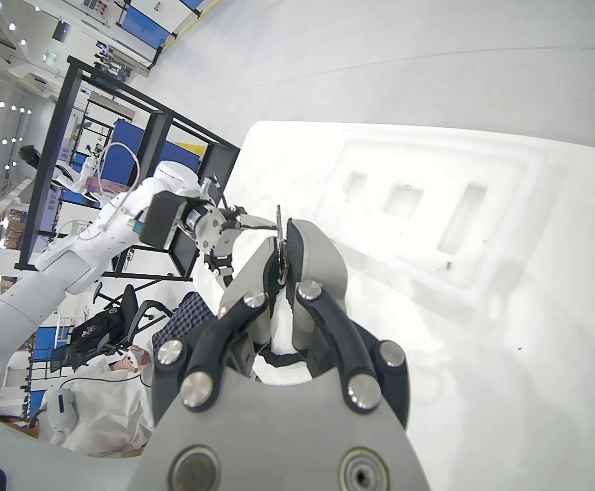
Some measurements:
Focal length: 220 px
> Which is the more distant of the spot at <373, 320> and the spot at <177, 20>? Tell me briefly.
That's the spot at <177, 20>.
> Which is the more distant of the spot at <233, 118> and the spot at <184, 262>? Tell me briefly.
That's the spot at <233, 118>.
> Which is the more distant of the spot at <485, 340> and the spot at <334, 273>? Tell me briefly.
That's the spot at <485, 340>.
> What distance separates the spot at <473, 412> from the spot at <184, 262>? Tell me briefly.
approx 53 in
